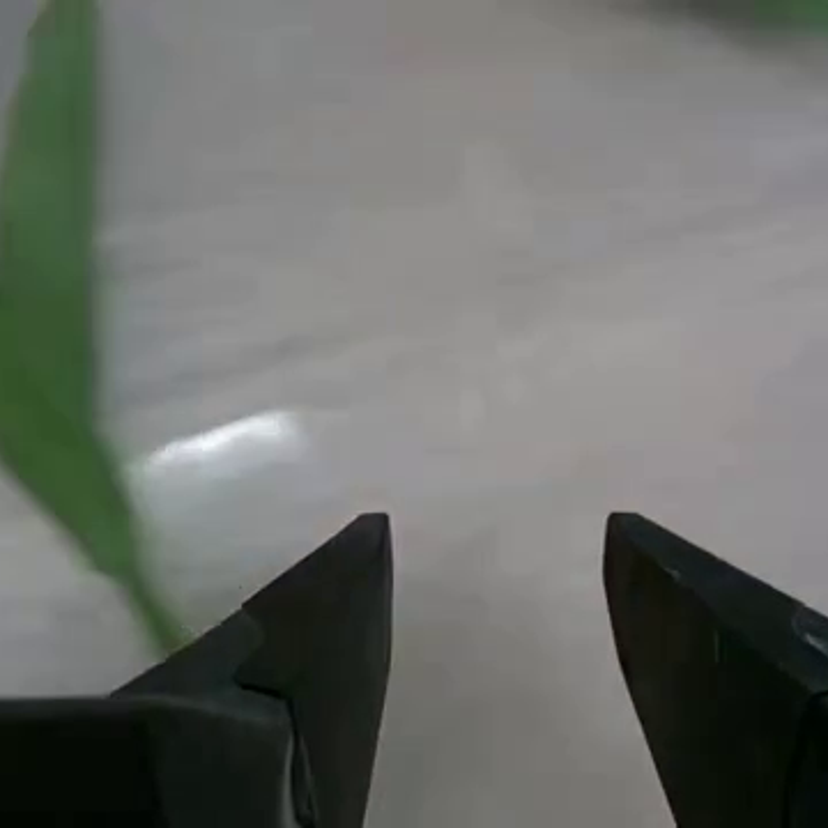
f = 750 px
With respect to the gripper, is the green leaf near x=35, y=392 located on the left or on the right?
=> left
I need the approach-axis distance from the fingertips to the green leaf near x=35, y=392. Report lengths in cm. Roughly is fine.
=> 2
